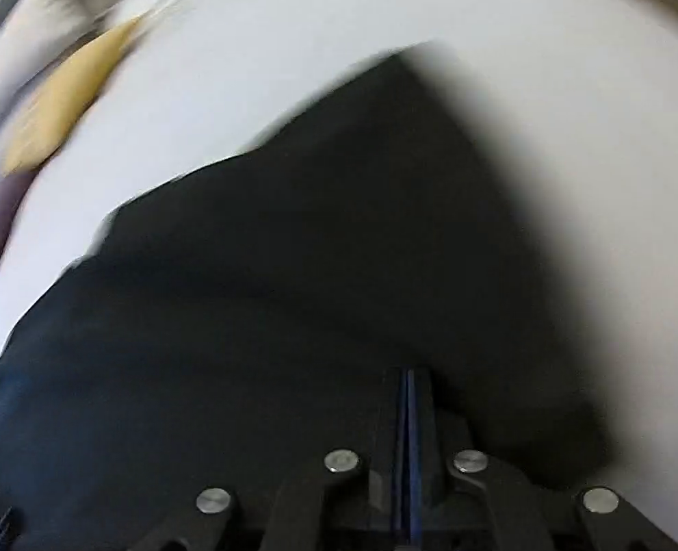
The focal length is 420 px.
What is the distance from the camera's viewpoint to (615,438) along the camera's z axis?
0.296 feet

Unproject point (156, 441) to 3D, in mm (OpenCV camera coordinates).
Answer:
(-81, 70, 160)

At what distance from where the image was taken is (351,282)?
0.15 m

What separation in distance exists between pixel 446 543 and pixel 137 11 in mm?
1606

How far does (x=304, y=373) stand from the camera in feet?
0.47

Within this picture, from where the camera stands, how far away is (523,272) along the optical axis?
125mm

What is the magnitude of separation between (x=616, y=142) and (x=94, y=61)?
117.2cm

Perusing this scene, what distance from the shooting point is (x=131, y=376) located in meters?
0.18

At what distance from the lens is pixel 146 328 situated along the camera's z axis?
0.19 metres

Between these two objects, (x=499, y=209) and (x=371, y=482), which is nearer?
(x=371, y=482)

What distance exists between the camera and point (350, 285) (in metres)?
0.15

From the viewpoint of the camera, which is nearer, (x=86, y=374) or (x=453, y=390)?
(x=453, y=390)

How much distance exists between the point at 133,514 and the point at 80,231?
1.241ft

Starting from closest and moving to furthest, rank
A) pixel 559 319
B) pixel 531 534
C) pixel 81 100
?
pixel 531 534
pixel 559 319
pixel 81 100

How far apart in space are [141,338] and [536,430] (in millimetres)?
172

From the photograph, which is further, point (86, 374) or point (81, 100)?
point (81, 100)

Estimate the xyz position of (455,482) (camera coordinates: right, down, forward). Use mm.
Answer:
(21, 41, 73)

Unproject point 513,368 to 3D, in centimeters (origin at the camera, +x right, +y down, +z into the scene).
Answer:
(5.0, 2.7, 11.2)

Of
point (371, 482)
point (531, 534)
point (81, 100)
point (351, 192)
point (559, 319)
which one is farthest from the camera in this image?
point (81, 100)

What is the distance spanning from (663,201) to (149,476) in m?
0.23

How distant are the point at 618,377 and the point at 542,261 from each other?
4.5cm

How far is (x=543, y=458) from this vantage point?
0.10 meters

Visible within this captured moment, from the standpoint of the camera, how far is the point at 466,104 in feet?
0.57
